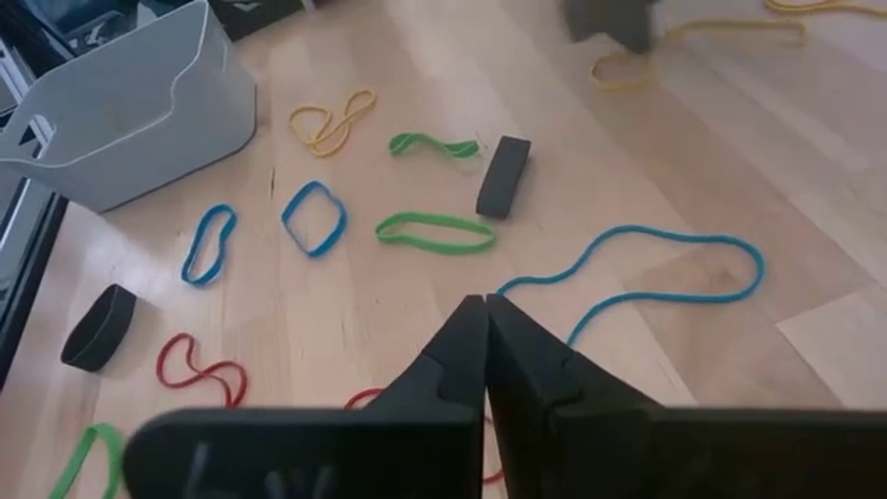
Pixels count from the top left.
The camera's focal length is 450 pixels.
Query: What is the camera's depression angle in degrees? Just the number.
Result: 52
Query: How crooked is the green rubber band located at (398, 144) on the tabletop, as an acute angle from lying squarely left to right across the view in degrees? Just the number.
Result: 19
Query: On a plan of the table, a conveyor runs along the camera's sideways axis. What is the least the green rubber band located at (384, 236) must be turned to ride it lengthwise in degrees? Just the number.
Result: 23
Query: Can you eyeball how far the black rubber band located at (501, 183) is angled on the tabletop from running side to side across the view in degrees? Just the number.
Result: 67
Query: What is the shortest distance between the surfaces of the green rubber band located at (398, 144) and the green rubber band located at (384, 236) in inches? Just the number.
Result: 2.0
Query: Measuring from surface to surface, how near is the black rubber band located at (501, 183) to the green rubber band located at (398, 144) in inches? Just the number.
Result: 0.9
